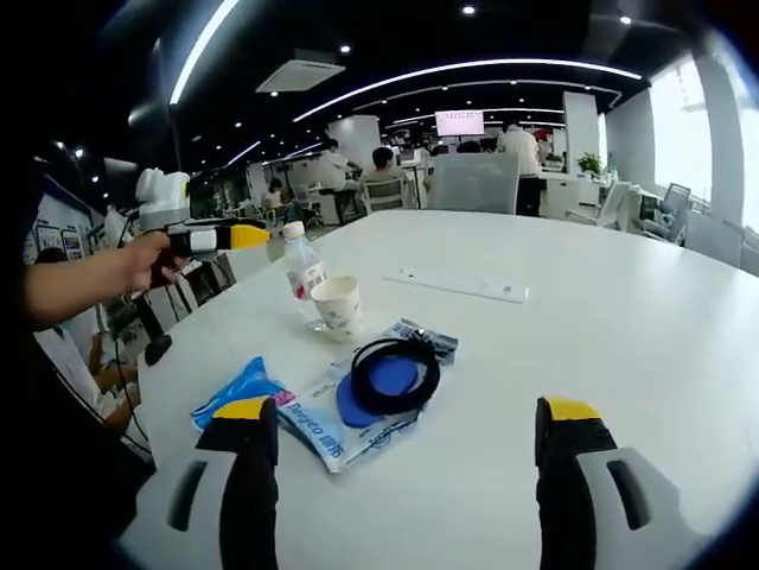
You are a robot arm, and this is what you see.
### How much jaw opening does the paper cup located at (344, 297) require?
Approximately 2.3 inches.

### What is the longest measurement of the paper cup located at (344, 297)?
Approximately 3.9 inches.

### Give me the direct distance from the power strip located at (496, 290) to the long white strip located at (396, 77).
Approximately 178.0 inches.

